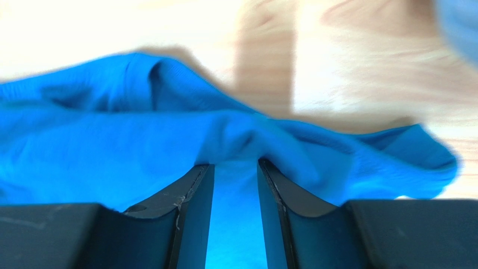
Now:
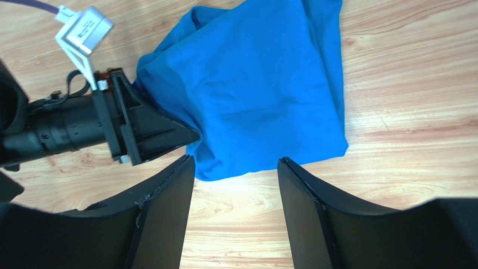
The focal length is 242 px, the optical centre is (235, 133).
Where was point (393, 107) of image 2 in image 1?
out of view
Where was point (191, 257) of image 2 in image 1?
out of view
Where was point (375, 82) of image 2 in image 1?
out of view
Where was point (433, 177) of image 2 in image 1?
out of view
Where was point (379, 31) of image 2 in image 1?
out of view
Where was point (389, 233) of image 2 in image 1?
on the gripper
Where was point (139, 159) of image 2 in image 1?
moved
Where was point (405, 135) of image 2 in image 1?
out of view
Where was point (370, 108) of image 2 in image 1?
out of view
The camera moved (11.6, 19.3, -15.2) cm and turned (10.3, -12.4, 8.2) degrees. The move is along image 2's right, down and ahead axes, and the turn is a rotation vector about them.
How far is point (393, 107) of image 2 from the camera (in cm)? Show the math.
Same point in image 1: out of view, so can't triangulate
Estimated depth ≈ 27.5 cm
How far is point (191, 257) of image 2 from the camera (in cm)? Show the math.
Same point in image 1: out of view, so can't triangulate
Estimated depth ≈ 42.8 cm
